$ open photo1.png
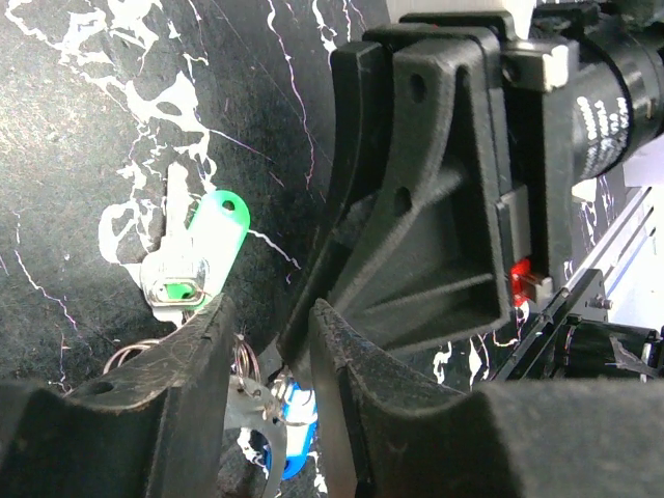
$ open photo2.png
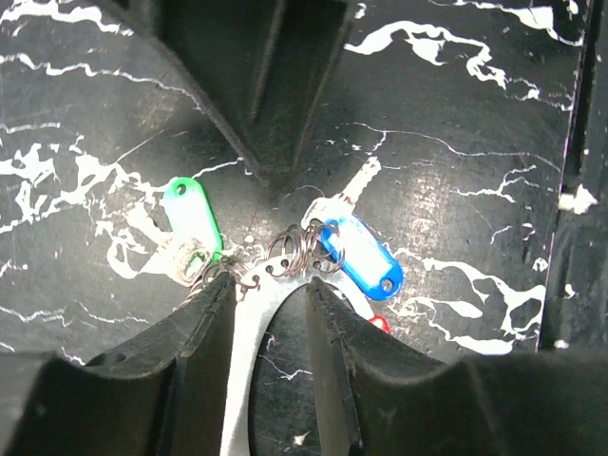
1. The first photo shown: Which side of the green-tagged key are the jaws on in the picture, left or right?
right
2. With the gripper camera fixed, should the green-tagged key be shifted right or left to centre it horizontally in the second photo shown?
right
